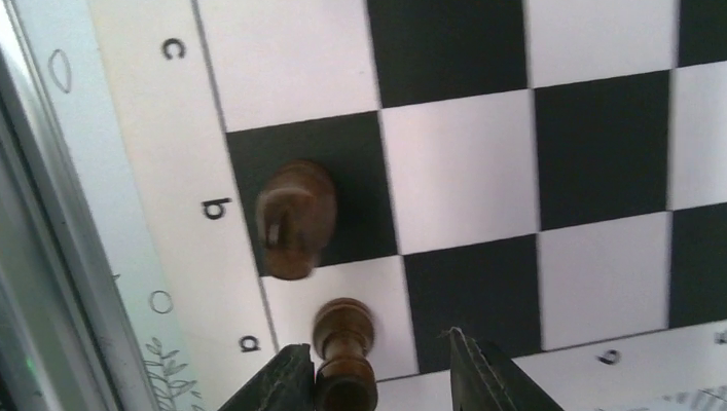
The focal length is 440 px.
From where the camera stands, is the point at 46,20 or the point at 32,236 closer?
the point at 46,20

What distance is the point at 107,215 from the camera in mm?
108

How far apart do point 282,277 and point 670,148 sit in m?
0.10

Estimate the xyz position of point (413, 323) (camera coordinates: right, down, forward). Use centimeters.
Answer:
(1.4, 3.2, 12.0)

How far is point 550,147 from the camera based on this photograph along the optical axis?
109 mm

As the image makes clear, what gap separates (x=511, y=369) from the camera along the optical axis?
0.243 ft

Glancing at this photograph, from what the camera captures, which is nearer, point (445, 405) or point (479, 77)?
point (479, 77)

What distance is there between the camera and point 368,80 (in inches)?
4.07

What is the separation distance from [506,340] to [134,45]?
0.12 meters

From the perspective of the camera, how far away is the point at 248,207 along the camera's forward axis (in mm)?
110

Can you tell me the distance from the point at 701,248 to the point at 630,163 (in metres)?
0.04

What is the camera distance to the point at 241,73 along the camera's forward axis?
0.10 metres

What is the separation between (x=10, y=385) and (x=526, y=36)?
0.16 meters

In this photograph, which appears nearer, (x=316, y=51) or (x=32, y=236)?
(x=316, y=51)

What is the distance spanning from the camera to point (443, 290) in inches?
4.63

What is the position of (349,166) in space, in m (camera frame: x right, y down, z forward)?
(-0.003, -0.009, 0.108)

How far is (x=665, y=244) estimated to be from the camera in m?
0.12

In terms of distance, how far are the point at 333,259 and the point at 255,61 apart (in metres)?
0.05

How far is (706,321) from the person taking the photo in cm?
12.4

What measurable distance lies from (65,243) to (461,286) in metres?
0.11

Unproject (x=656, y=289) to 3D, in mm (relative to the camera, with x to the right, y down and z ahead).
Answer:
(83, 24, 121)
